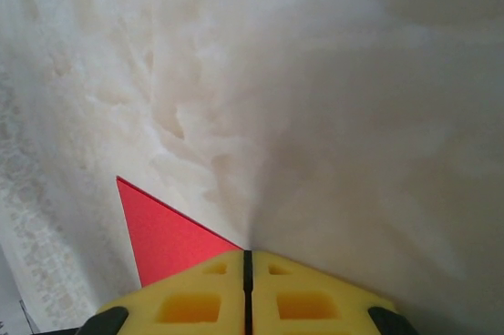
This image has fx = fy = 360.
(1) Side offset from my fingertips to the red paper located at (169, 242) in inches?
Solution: 1.1 left
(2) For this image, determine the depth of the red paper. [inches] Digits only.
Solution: 4.9
